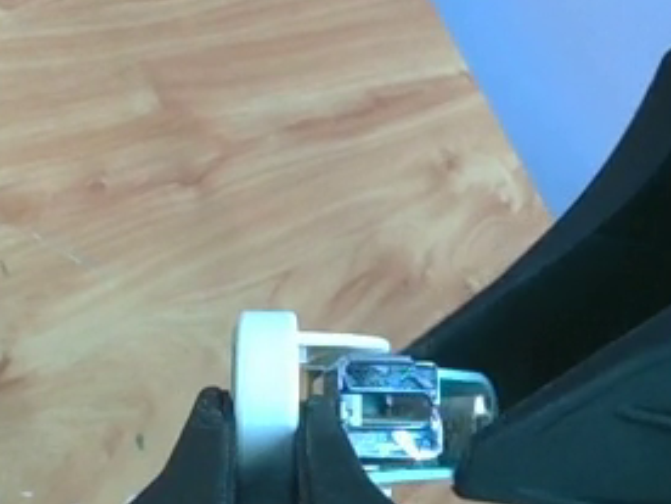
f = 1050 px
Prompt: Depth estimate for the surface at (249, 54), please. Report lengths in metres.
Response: 0.595 metres

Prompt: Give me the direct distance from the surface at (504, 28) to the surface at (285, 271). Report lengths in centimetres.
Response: 37.8 centimetres

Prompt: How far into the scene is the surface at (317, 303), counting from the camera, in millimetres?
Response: 546 millimetres

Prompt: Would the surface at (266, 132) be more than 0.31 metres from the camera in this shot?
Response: yes

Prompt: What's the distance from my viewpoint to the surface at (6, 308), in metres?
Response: 0.399 metres

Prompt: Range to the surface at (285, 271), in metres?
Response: 0.538 metres

